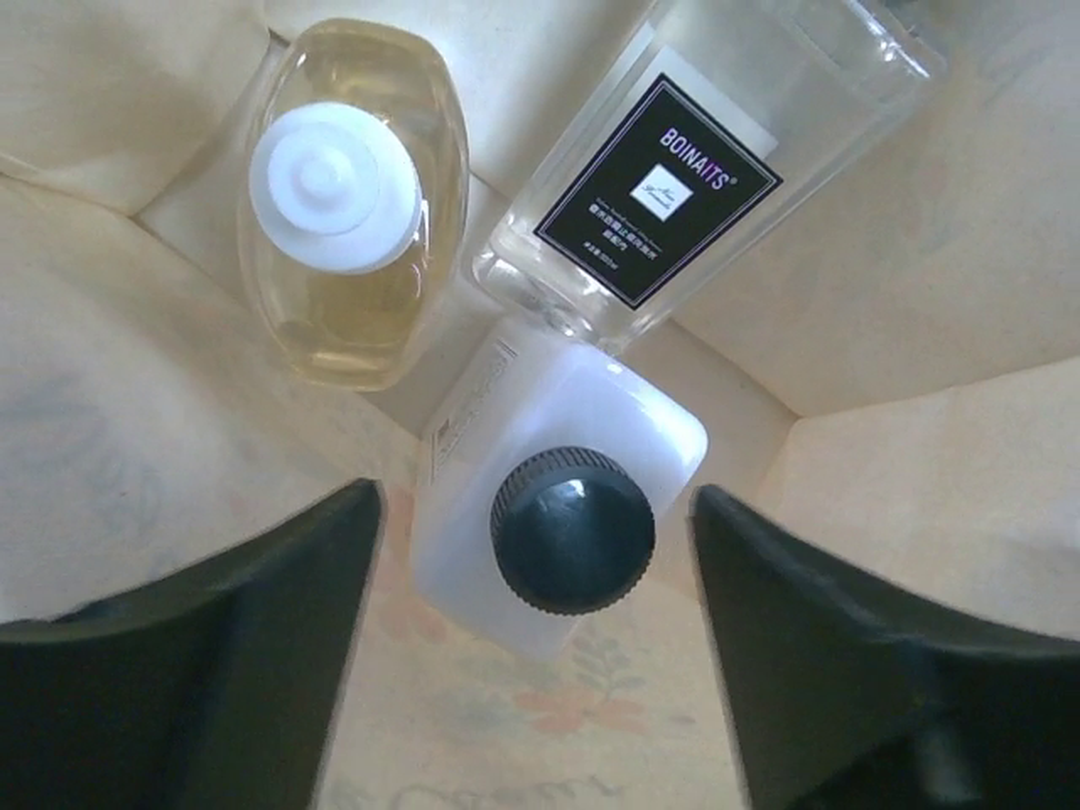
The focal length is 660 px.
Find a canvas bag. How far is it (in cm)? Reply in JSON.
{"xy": [118, 439], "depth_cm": 13.2}
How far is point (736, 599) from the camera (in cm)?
11.4
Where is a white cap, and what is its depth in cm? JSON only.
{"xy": [346, 203], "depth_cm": 11.5}
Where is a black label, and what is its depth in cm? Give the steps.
Location: (675, 169)
Opposite edges: (597, 151), (704, 248)
Size in pixels = √((704 - 597)² + (248 - 151)²) = 144 px
Physical size ≈ 4.9 cm
Distance from the camera = focal length × physical size / size in pixels = 660 × 4.9 / 144 = 22.5 cm
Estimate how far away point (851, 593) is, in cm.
8.4
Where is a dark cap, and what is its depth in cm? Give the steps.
Location: (566, 523)
Opposite edges: (511, 474), (628, 591)
Size in pixels = √((628 - 511)² + (591 - 474)²) = 165 px
Physical size ≈ 3.5 cm
Distance from the camera = focal length × physical size / size in pixels = 660 × 3.5 / 165 = 14.0 cm
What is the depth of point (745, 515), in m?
0.12
